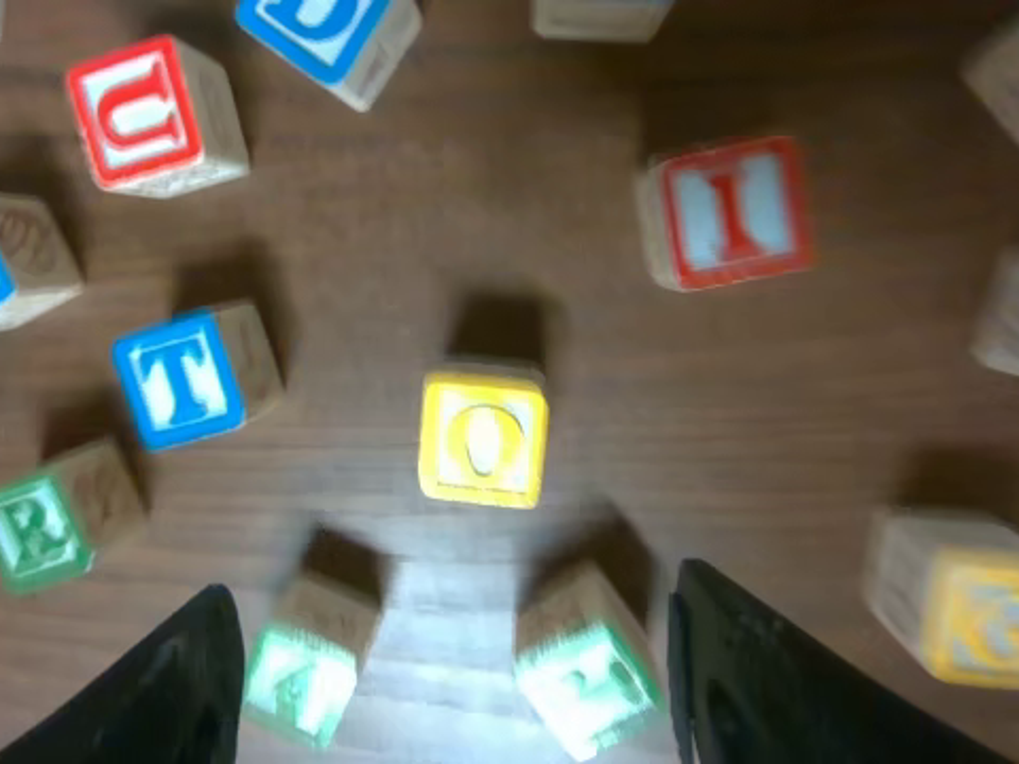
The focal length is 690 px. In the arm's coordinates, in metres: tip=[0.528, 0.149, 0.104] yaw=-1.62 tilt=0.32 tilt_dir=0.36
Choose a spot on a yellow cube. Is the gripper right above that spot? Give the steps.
Yellow cube: at (979, 597)
Where the gripper would land: (480, 477)
Error right in the image: about 0.118 m
Error up in the image: about -0.024 m
Image right, in the arm's axes = (cos(yaw), sin(yaw)) = (cos(-1.62), sin(-1.62)) = (-0.049, -0.999)
Image up, in the arm's axes = (-sin(yaw), cos(yaw)) = (0.999, -0.049)
Move = error right * image right + error up * image up = 0.118 * (-0.049, -0.999) + (-0.024) * (0.999, -0.049) = (-0.030, -0.117) m
New position = tip + move = (0.528, 0.149) + (-0.030, -0.117) = (0.498, 0.032) m
Distance to move = sqrt((-0.030)^2 + (-0.117)^2) = 0.121 m
Lined up (within 0.02 m)? 0.121 >= 0.02, so no
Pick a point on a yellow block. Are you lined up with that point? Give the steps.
Yellow block: at (482, 423)
Where the gripper would land: (480, 477)
Error right in the image: about 0.000 m
Error up in the image: about 0.014 m
Image right, in the arm's axes = (cos(yaw), sin(yaw)) = (cos(-1.62), sin(-1.62)) = (-0.049, -0.999)
Image up, in the arm's axes = (-sin(yaw), cos(yaw)) = (0.999, -0.049)
Move = error right * image right + error up * image up = 0.000 * (-0.049, -0.999) + 0.014 * (0.999, -0.049) = (0.014, -0.001) m
New position = tip + move = (0.528, 0.149) + (0.014, -0.001) = (0.542, 0.148) m
Distance to move = sqrt(0.014^2 + (-0.001)^2) = 0.014 m
Lined up (within 0.02 m)? 0.014 < 0.02, so yes
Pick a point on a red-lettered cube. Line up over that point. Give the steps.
Red-lettered cube: at (153, 102)
Where the gripper would land: (480, 477)
Error right in the image: about -0.080 m
Error up in the image: about 0.092 m
Image right, in the arm's axes = (cos(yaw), sin(yaw)) = (cos(-1.62), sin(-1.62)) = (-0.049, -0.999)
Image up, in the arm's axes = (-sin(yaw), cos(yaw)) = (0.999, -0.049)
Move = error right * image right + error up * image up = -0.080 * (-0.049, -0.999) + 0.092 * (0.999, -0.049) = (0.096, 0.075) m
New position = tip + move = (0.528, 0.149) + (0.096, 0.075) = (0.624, 0.224) m
Distance to move = sqrt(0.096^2 + 0.075^2) = 0.122 m
Lined up to begin with (within 0.02 m)? 0.122 >= 0.02, so no
